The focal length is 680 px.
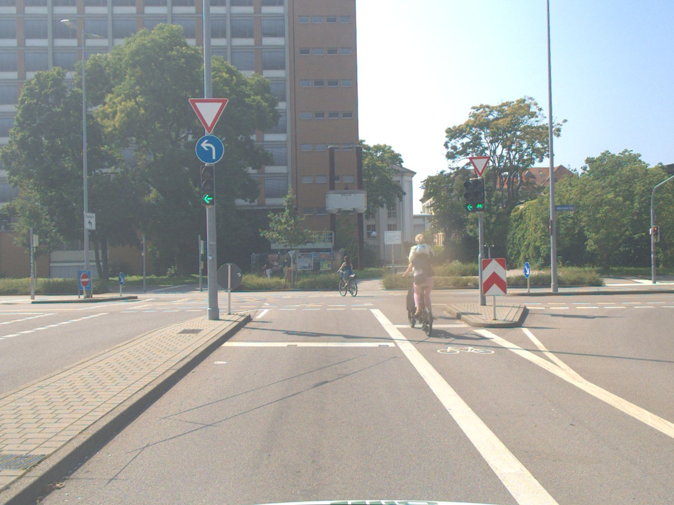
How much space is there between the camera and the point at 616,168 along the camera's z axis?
148 ft

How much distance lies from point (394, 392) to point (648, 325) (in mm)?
8660

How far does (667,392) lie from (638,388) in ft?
0.96

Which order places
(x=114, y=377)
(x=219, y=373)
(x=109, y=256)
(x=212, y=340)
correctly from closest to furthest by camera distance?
(x=114, y=377)
(x=219, y=373)
(x=212, y=340)
(x=109, y=256)

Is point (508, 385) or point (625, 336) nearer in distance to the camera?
point (508, 385)

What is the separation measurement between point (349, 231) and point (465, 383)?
5952cm

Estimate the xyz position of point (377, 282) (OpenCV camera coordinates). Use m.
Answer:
(2.74, 1.94, 46.00)

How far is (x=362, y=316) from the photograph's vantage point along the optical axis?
16.5m

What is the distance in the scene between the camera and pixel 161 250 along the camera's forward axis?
63924 mm

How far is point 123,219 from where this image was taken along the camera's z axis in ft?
166

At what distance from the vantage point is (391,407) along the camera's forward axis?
22.3ft

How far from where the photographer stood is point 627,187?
43.2 meters

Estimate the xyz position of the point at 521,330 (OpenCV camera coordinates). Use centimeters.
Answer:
(377, 153, 1383)

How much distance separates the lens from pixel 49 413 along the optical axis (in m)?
6.06

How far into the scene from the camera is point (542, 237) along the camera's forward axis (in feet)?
156

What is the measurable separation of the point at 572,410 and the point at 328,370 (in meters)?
3.32

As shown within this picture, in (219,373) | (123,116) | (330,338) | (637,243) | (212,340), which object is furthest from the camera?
(637,243)

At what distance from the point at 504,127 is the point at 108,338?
59.5 m

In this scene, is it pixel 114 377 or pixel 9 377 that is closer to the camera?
pixel 114 377

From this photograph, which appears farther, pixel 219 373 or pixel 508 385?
pixel 219 373

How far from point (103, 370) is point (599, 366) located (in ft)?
21.1

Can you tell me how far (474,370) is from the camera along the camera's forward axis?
883cm

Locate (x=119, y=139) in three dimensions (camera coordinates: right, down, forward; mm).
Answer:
(-15911, -7918, 50016)
